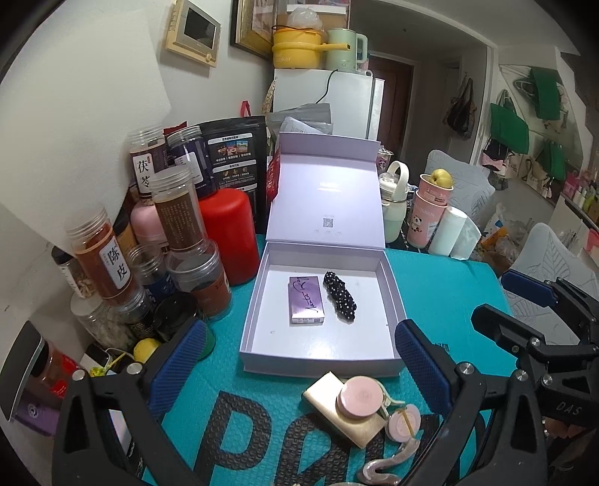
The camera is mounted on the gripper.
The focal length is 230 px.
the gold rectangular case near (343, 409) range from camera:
20 cm
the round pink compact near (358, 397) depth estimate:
21 cm
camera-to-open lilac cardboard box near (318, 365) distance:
25 cm
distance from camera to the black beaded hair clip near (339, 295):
37 cm
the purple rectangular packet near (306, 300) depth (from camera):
37 cm
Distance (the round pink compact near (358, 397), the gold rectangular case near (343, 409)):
2 cm
